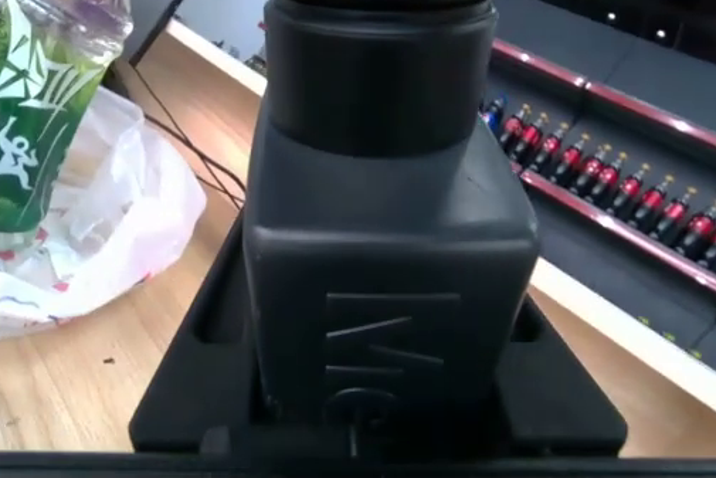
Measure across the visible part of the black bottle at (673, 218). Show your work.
Real size ≈ 22.5 cm
Edge pixels: (661, 241), (692, 187)
Apparent size = sqrt((692 - 661)^2 + (241 - 187)^2) = 62 px
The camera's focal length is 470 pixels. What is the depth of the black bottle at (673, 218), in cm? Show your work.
Distance from the camera = focal length * real size / apparent size = 470 * 22.5 / 62 = 170.6 cm
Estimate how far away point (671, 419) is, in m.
0.376
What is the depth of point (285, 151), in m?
0.068
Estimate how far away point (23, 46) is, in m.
0.260
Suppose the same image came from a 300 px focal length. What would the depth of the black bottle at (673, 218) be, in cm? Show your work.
Distance from the camera = focal length * real size / apparent size = 300 * 22.5 / 62 = 108.9 cm
